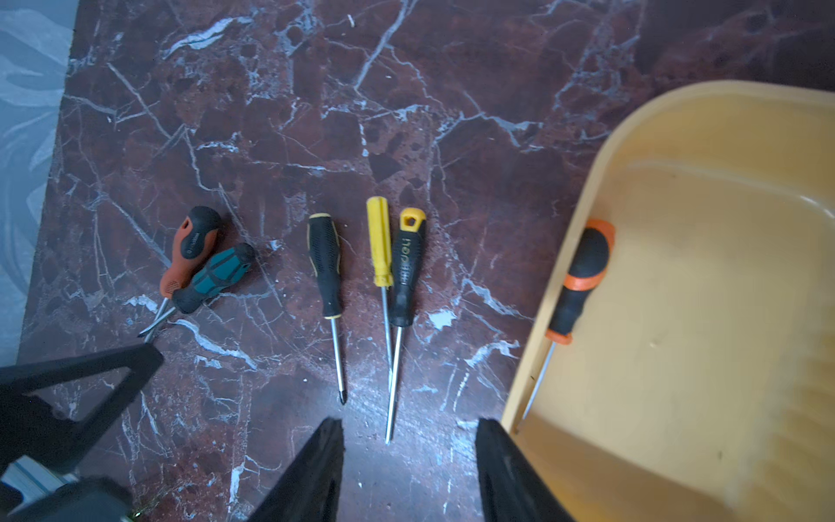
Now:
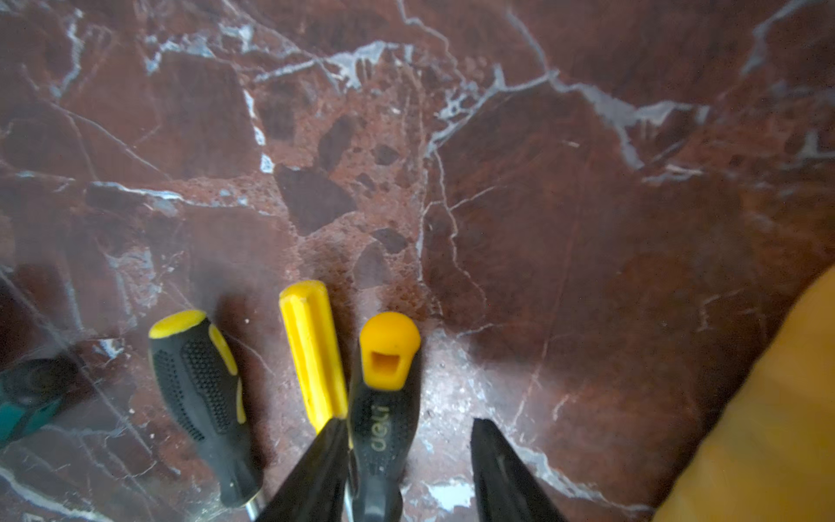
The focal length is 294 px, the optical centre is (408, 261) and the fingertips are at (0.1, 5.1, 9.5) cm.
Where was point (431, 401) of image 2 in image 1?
[431, 260]
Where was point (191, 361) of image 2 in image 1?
[325, 229]
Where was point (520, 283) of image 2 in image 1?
[472, 199]
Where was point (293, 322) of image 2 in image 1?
[372, 210]
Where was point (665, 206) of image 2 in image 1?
[531, 161]
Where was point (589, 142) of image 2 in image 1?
[498, 137]
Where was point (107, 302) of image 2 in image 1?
[279, 220]
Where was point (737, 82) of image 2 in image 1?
[552, 113]
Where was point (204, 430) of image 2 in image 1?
[324, 265]
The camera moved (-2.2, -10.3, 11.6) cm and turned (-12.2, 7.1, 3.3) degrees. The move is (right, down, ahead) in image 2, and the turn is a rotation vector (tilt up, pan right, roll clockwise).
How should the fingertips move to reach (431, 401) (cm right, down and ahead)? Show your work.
Match in image 1: (431, 260)
Lens distortion: small
Corrected for the turn = (431, 260) rotated by (12.2, -7.1, -3.3) degrees = (393, 196)
Disparity in y = 196 − 401 = -205 px
Pixels from centre = 196 − 261 = -65 px
Depth = (focal length × move down − pixels from centre × move ahead) / disparity = (294 × (-10.3) − (-65) × 11.6) / (-205) = (-3028.2 − (-754)) / (-205) = -2274.2 / (-205) = 11.1 cm
Right of the camera ≈ 0.8 cm
Down from the camera ≈ 4.9 cm
From the fingertips = (right, down, depth) − fingertips = (0.8, 4.9, 11.1) − (0.1, 5.1, 9.5) = (0.7, -0.2, 1.6) cm
Between the fingers? maybe
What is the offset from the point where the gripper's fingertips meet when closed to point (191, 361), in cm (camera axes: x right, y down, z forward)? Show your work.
Match in image 1: (325, 229)
Lens distortion: small
Corrected for the turn = (325, 229) rotated by (12.2, -7.1, -3.3) degrees = (275, 167)
Disparity in y = 167 − 361 = -194 px
Pixels from centre = 167 − 261 = -94 px
Depth = (focal length × move down − pixels from centre × move ahead) / disparity = (294 × (-10.3) − (-94) × 11.6) / (-194) = (-3028.2 − (-1090.4)) / (-194) = -1937.8 / (-194) = 10.0 cm
Right of the camera ≈ -7.4 cm
Down from the camera ≈ 3.2 cm
From the fingertips = (right, down, depth) − fingertips = (-7.4, 3.2, 10.0) − (0.1, 5.1, 9.5) = (-7.5, -1.9, 0.5) cm
Between the fingers? no
